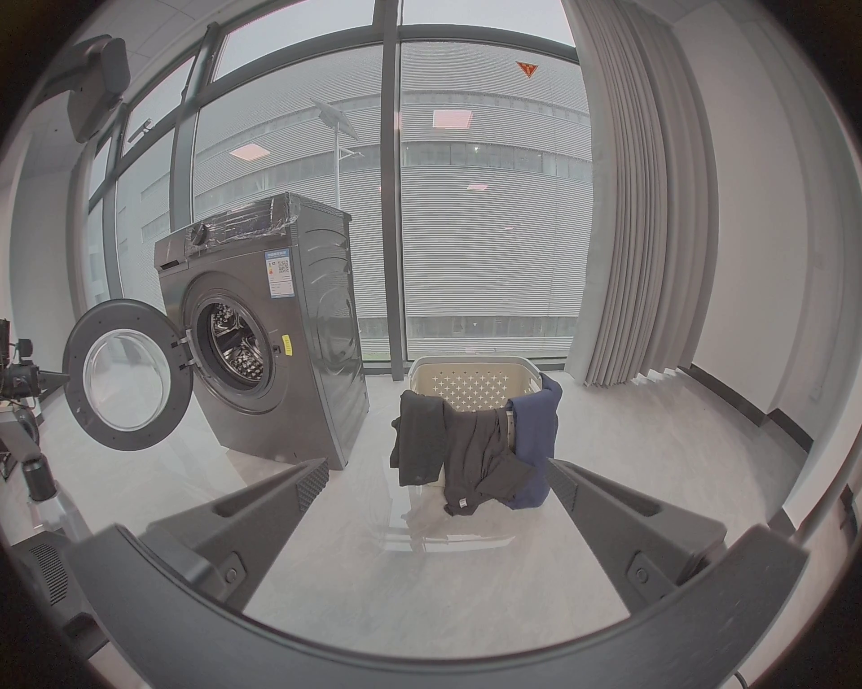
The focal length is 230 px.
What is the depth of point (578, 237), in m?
1.12
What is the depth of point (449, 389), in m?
0.80
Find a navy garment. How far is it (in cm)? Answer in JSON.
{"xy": [534, 412], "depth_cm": 50.2}
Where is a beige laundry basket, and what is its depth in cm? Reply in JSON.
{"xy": [474, 384], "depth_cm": 78.5}
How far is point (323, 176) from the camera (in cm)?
100.5
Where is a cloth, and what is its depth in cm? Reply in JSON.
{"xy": [417, 455], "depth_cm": 53.8}
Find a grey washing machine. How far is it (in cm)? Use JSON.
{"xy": [256, 281], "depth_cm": 46.7}
